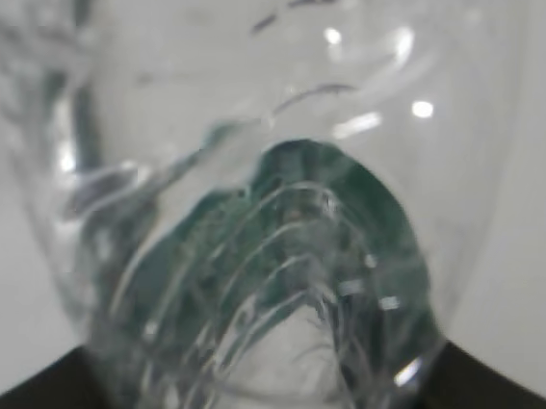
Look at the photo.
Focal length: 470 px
(1) What is the distance between the camera and the spot at pixel (540, 259)?
Solution: 11.5 inches.
(2) Find the real distance, not the image one, between the spot at pixel (541, 67) and the spot at pixel (531, 193).
Solution: 3.1 inches.
(3) Can you tell how far the spot at pixel (6, 352) is from the camera?
Solution: 9.9 inches.
(4) Checking: how far is the spot at pixel (541, 67) from my camera right now?
Solution: 11.6 inches.
(5) Give me the depth of the spot at pixel (531, 193).
Solution: 11.6 inches.
